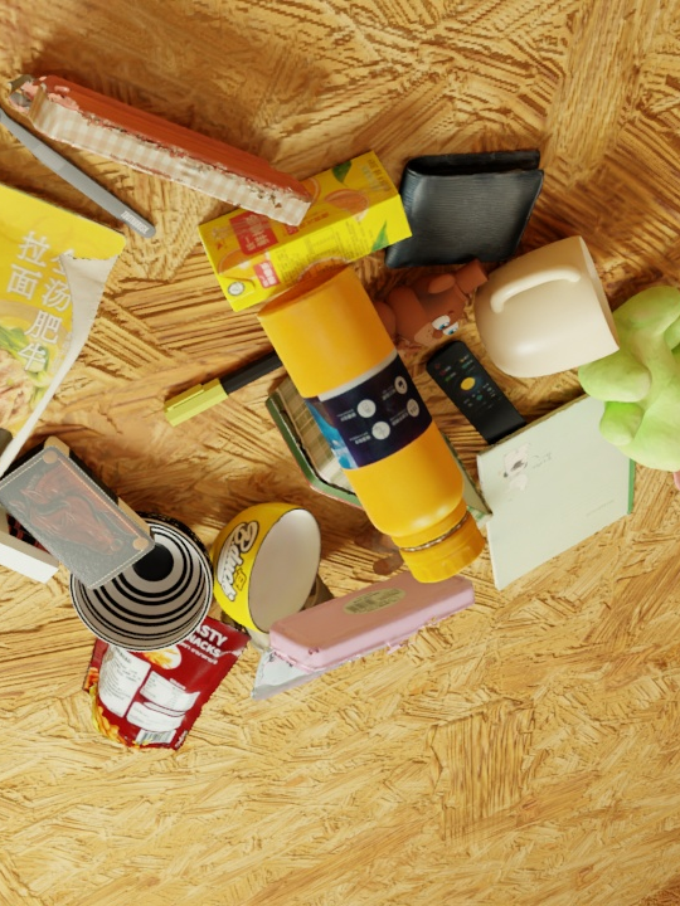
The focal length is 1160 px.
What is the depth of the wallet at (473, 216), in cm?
85.4
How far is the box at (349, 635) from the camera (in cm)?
106.9
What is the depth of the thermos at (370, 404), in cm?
83.9
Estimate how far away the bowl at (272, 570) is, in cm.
104.1
